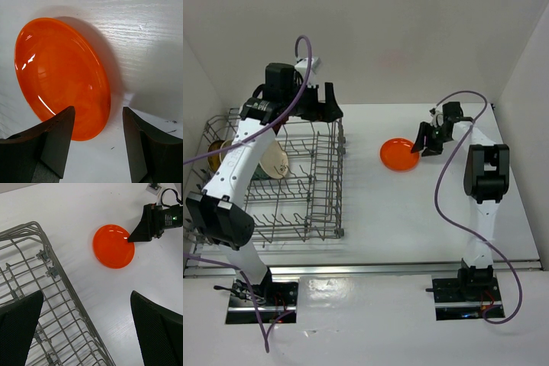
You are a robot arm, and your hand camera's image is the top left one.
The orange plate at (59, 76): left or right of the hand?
left

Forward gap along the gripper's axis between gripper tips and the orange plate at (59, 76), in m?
0.050

